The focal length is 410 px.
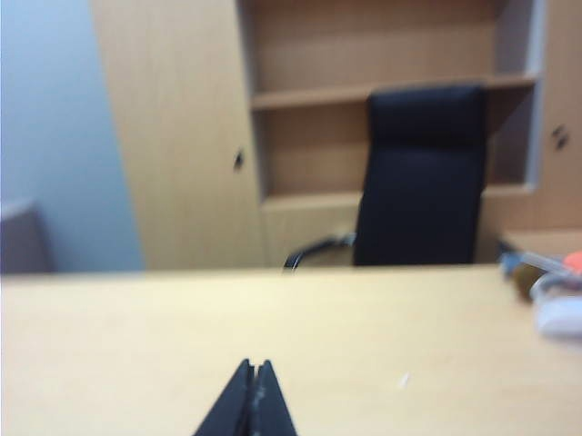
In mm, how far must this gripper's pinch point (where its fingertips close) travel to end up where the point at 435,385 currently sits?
577

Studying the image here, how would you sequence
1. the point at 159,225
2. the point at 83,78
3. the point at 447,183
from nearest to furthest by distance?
the point at 447,183 → the point at 159,225 → the point at 83,78

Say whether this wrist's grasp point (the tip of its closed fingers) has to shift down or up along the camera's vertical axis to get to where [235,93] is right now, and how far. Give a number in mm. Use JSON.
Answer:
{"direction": "up", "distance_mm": 499}

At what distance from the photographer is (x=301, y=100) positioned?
5.340ft

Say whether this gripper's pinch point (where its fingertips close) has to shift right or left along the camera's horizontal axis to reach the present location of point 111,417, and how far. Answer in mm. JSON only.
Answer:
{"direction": "left", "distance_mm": 248}

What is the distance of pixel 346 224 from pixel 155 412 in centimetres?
119.4

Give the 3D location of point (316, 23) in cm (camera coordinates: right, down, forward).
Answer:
(8.6, -80.9, 173.4)

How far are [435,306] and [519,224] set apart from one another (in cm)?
98.6

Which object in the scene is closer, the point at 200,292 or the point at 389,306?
the point at 389,306

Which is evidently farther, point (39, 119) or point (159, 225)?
point (39, 119)

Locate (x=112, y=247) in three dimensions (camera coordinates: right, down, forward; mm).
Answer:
(-1052, 177, 2376)

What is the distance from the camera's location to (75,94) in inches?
83.54

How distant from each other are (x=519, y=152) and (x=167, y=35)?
1.416m

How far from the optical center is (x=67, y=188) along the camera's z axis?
2.284 metres

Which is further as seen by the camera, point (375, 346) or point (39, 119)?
point (39, 119)

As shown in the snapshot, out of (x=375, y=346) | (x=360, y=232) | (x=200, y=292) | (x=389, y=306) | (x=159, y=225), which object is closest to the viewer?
(x=375, y=346)

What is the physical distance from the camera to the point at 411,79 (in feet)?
5.854

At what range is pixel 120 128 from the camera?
161.8cm

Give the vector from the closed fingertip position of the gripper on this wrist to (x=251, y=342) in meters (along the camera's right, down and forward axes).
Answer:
(-0.071, 0.187, 0.639)

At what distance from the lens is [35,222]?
94.41 inches

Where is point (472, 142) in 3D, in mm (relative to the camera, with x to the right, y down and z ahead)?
(533, -226, 1256)

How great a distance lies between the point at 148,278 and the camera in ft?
3.474

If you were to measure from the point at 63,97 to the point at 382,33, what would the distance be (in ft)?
5.290

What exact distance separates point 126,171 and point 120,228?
0.775 meters

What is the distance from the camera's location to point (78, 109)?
214.6 centimetres

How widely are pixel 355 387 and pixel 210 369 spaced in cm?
23.3

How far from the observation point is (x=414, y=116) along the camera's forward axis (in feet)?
4.342
